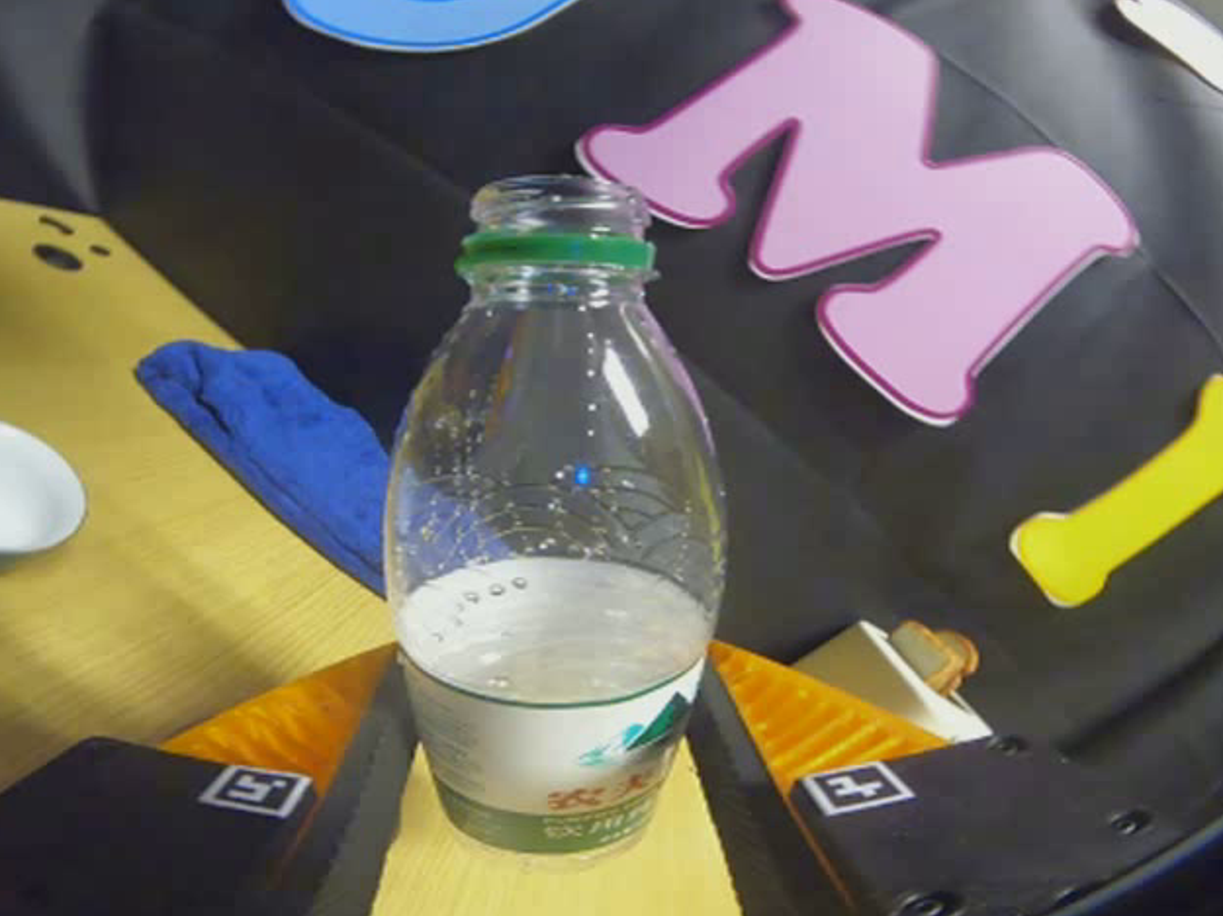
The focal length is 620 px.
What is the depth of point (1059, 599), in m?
0.54
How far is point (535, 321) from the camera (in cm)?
10.4
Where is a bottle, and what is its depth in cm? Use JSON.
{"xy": [552, 505], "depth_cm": 10.1}
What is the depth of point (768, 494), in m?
0.55
